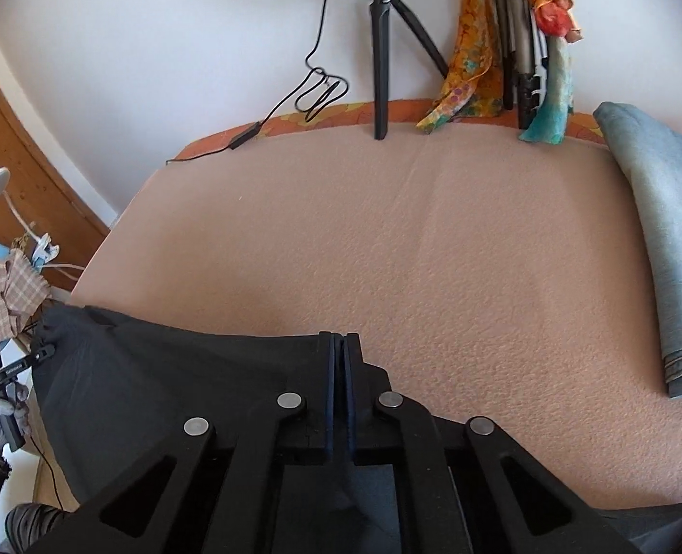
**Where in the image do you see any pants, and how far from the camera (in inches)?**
(177,376), 7.7 in

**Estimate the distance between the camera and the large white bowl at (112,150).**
not in view

